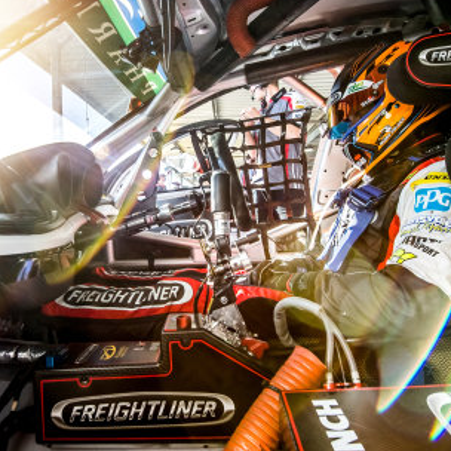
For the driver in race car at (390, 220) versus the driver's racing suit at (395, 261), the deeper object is the driver in race car.
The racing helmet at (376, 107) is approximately 11.2 inches in width.
